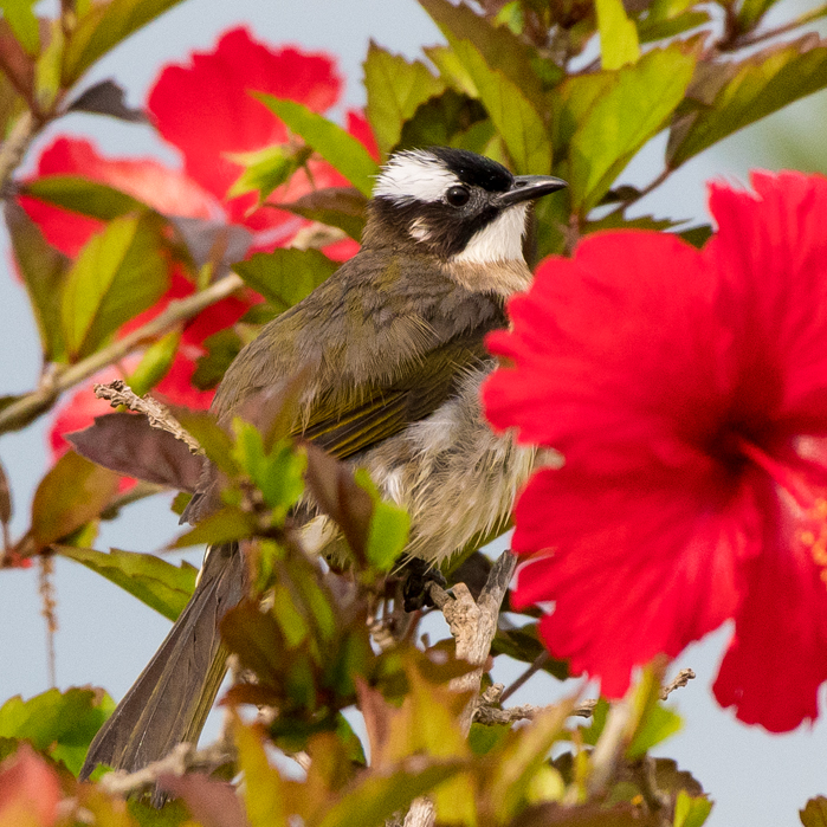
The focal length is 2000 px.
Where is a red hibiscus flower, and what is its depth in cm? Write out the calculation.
Position in the image: (741, 447)
Opposite edges: (717, 187), (769, 727)
Span in pixels = √((769 − 717)² + (727 − 187)²) = 542 px
Actual span ≈ 11.0 cm
Distance from the camera = focal length × actual span / span in pixels = 2000 × 11.0 / 542 = 40.6 cm
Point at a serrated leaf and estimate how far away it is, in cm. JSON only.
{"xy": [768, 85], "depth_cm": 55.7}
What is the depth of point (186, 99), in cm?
65.4
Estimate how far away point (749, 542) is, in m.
0.402
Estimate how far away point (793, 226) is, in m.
0.403
